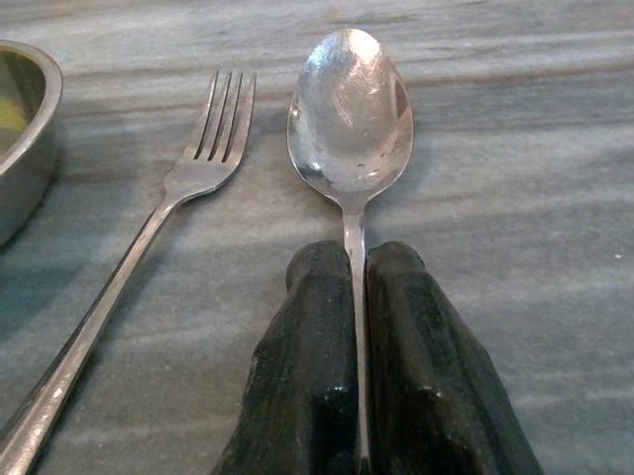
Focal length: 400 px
the point at (480, 149) or the point at (139, 313) nearer to camera
Options: the point at (139, 313) | the point at (480, 149)
the point at (139, 313)
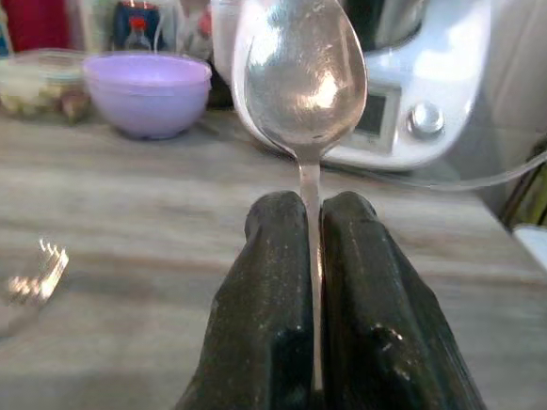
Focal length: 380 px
the point at (283, 64) or the point at (411, 77) nearer to camera
Options: the point at (411, 77) | the point at (283, 64)
the point at (283, 64)
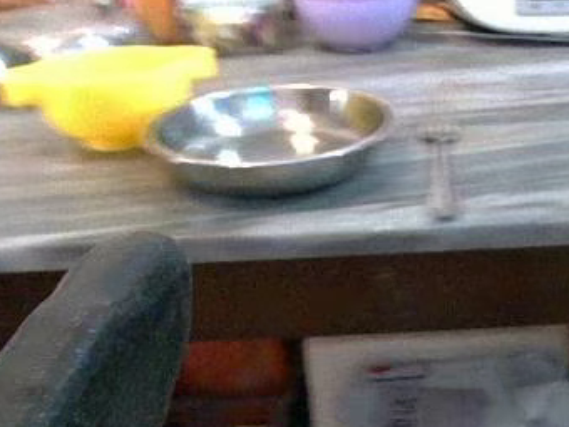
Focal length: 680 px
the point at (417, 302) or the point at (404, 385) nearer to camera
Options: the point at (404, 385) | the point at (417, 302)
the point at (417, 302)
